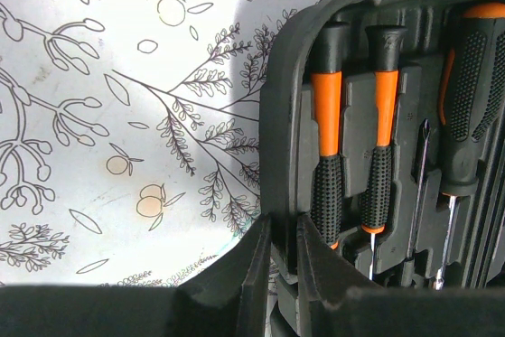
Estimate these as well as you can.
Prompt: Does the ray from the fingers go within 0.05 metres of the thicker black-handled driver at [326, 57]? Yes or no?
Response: No.

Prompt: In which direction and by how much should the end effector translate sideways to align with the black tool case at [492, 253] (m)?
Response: Right: 0.149 metres.

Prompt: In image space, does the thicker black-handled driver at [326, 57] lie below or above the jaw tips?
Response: Above.

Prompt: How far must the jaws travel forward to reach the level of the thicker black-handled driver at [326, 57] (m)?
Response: 0.027 metres.

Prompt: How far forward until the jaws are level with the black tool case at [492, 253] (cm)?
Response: 3.6 centimetres.

